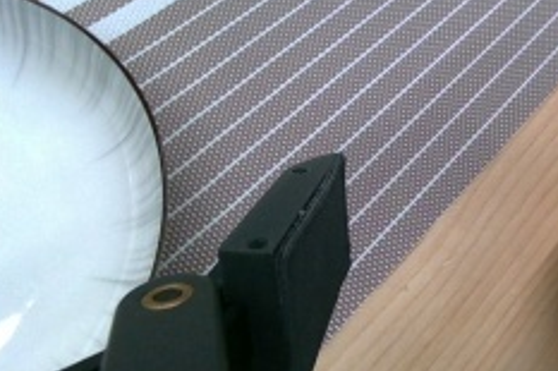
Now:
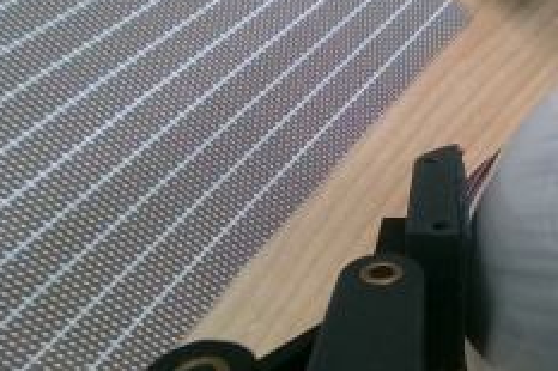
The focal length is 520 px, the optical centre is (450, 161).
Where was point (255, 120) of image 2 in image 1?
[444, 106]
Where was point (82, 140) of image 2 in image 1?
[328, 118]
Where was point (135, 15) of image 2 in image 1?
[358, 27]
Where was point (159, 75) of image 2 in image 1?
[376, 71]
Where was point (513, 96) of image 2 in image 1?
out of view
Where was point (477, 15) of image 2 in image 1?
out of view
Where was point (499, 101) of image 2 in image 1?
out of view
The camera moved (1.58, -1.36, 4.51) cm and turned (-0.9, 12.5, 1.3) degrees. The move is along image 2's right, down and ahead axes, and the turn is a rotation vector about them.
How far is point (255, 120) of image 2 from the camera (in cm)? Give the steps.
Match in image 1: (444, 106)
Lens distortion: small
Corrected for the turn = (444, 106) rotated by (0.9, -12.5, -1.3) degrees = (327, 98)
Shift in x = 327 - 255 = 72 px
Pixels from centre = 327 - 450 = -123 px
Depth = (focal length * move right - pixels from centre * move ahead) / shift = (520 * 1.58 - (-123) * 4.51) / 72 = (821.6 - (-554.73)) / 72 = 1376.33 / 72 = 19.1 cm
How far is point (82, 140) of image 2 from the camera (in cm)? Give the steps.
Match in image 1: (328, 118)
Lens distortion: small
Corrected for the turn = (328, 118) rotated by (0.9, -12.5, -1.3) degrees = (198, 110)
Shift in x = 198 - 82 = 116 px
Pixels from centre = 198 - 450 = -252 px
Depth = (focal length * move right - pixels from centre * move ahead) / shift = (520 * 1.58 - (-252) * 4.51) / 116 = (821.6 - (-1136.52)) / 116 = 1958.12 / 116 = 16.9 cm
